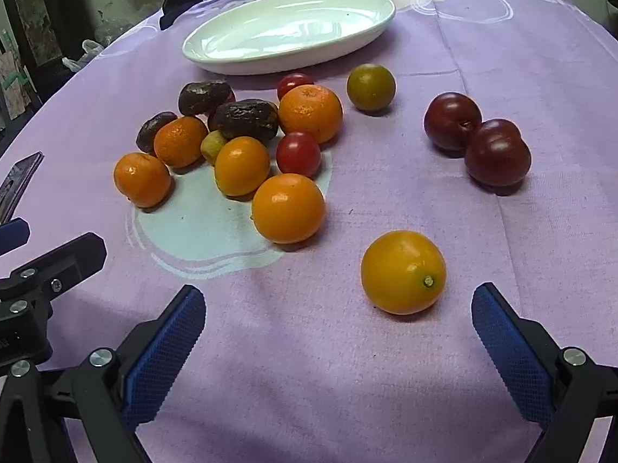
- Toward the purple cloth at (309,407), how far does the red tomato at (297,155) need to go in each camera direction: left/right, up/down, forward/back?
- right by 1.3 cm / down by 11.6 cm / back by 8.0 cm
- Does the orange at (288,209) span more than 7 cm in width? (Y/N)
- N
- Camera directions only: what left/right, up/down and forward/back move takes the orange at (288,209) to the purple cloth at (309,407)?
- right by 1.3 cm / down by 8.5 cm / back by 4.3 cm
